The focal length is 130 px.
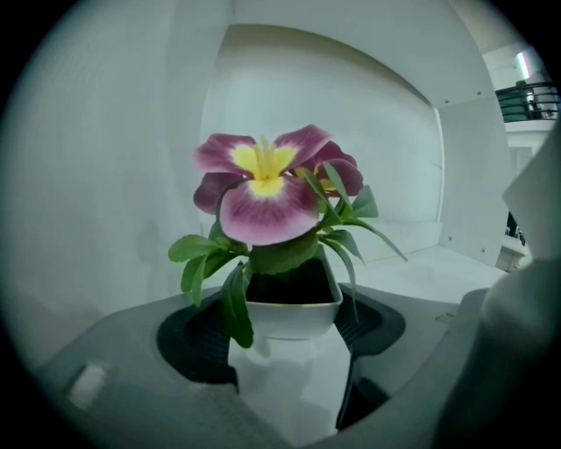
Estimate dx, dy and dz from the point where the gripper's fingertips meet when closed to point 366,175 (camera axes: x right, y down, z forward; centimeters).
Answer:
(18.1, -15.8, 14.4)

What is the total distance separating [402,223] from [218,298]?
0.44 m

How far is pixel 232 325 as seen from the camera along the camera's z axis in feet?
0.22

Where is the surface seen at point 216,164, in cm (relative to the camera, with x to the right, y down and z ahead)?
(-3.8, -3.4, 6.9)

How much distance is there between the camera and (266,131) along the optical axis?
0.21 metres

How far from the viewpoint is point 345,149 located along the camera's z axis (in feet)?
0.77

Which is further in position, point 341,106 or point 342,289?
point 341,106

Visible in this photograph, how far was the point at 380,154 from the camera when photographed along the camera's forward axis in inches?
9.68

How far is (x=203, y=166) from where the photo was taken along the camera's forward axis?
2.69 inches

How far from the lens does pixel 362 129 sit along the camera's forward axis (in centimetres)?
22.8

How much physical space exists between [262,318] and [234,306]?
22 mm

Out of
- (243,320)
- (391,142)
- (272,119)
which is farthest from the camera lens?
(391,142)

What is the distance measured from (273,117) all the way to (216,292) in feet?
0.90

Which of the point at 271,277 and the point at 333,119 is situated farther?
the point at 333,119

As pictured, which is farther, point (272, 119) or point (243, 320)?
point (272, 119)

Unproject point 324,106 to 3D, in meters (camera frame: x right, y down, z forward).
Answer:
(0.088, -0.236, 0.209)

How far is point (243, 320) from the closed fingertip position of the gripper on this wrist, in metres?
0.05

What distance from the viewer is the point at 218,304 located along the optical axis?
7.1 centimetres

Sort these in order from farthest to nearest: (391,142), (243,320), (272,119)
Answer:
(391,142) → (272,119) → (243,320)

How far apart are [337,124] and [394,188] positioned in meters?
0.21

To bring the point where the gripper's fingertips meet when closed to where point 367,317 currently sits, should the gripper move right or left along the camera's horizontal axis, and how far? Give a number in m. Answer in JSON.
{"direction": "right", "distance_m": 0.039}

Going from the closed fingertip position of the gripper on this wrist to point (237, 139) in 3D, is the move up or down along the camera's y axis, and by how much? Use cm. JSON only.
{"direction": "up", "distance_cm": 10.4}

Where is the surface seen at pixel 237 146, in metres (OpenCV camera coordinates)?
(-0.026, -0.046, 0.071)

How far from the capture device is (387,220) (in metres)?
0.29

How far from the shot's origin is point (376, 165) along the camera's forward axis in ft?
0.82

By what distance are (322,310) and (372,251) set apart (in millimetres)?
253
